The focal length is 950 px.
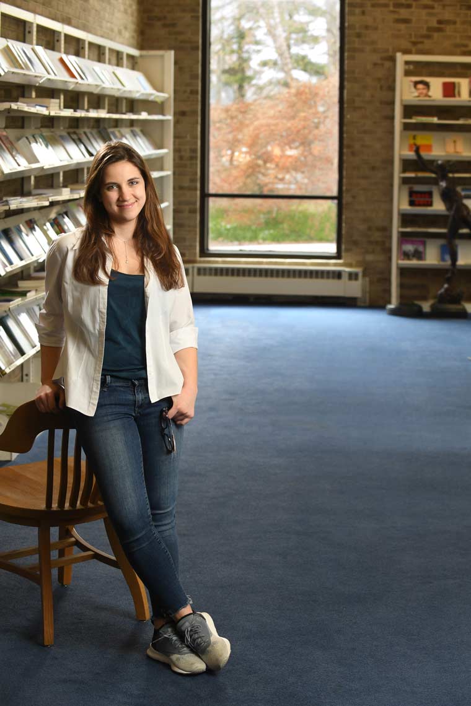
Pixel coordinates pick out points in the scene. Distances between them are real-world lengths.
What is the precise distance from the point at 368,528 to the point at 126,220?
76.3 inches

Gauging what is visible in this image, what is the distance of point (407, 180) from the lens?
10391mm

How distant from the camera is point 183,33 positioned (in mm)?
10578

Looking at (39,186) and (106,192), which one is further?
(39,186)

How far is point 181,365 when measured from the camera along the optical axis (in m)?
2.85

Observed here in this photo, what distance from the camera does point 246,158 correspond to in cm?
1088

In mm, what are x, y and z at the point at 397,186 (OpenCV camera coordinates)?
(1735, -1788, 10133)

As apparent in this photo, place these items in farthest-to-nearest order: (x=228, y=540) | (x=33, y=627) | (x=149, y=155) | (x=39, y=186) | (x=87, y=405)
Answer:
(x=149, y=155) → (x=39, y=186) → (x=228, y=540) → (x=33, y=627) → (x=87, y=405)

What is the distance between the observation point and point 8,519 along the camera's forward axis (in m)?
3.01

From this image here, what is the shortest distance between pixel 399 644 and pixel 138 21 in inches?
347

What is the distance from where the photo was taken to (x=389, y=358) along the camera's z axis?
7.73 meters

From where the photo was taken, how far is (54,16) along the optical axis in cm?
729

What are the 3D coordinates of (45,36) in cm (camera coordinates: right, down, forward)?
(-138, -230, 687)

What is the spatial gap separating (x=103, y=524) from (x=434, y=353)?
458 centimetres

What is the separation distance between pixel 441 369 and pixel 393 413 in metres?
1.51

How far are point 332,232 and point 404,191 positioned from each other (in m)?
1.03

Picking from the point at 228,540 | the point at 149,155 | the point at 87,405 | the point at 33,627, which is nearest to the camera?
the point at 87,405

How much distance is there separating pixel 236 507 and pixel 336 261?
270 inches

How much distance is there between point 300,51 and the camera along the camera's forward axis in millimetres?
10656

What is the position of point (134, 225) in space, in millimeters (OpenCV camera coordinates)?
(-296, -376, 2781)

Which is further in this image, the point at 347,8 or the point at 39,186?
the point at 347,8

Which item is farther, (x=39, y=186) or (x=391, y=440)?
(x=39, y=186)

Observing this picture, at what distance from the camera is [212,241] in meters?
11.1
